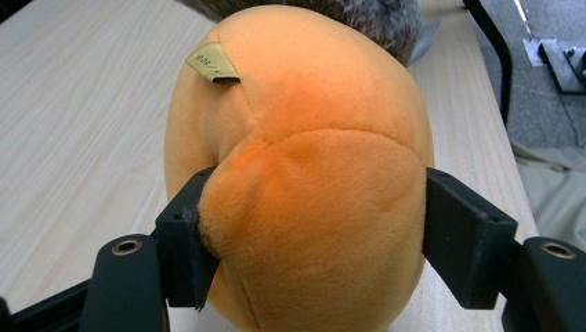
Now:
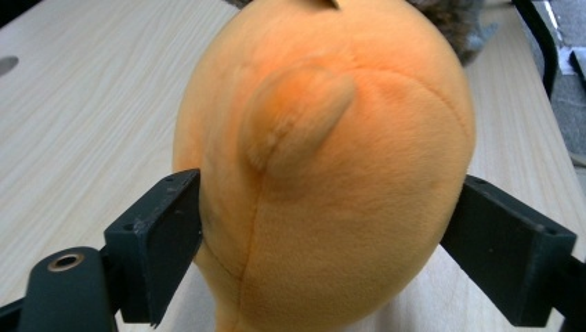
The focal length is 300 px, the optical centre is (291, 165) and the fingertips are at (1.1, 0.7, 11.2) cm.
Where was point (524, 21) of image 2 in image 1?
[478, 25]
